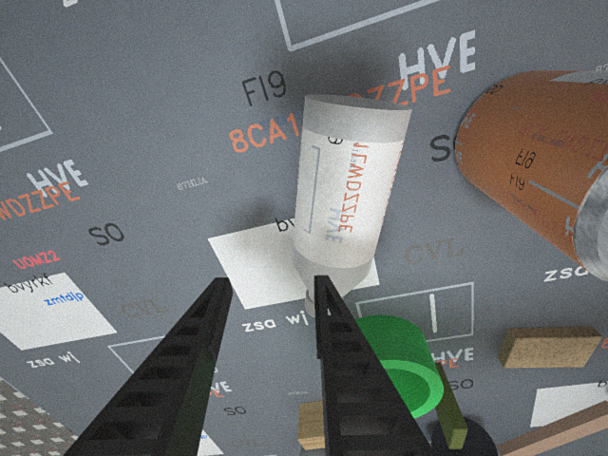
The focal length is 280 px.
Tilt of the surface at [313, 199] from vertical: 49 degrees
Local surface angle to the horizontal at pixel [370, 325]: 90 degrees
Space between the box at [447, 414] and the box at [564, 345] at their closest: 5.6 cm
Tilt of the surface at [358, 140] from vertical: 88 degrees
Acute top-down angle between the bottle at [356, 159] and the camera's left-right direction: 85 degrees
